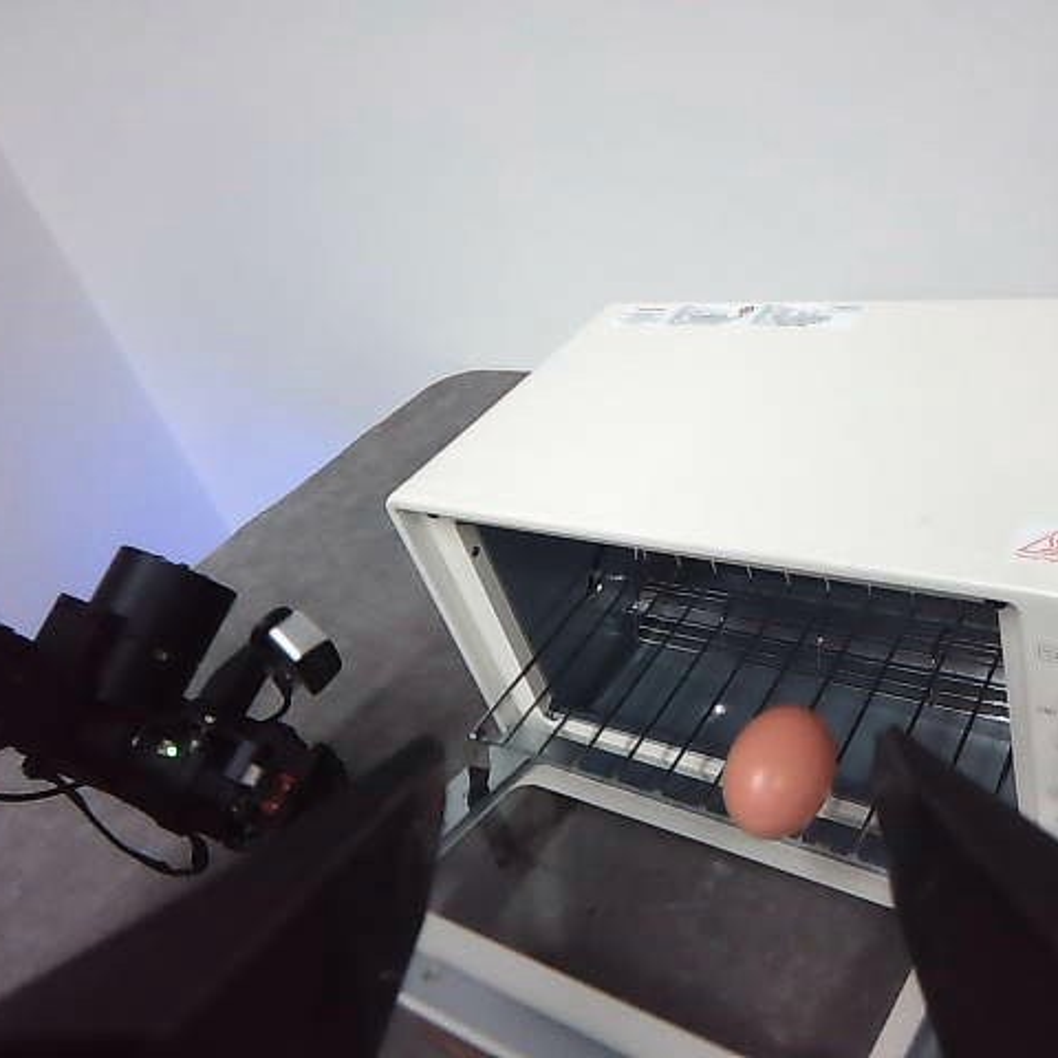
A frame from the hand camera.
In reality, the egg is 4.4 cm wide.
Comparing the cream boxy TOSHIBA toaster oven and the rack, the more distant object is the rack.
Seen from the camera, the egg lies at a depth of 39.0 cm.
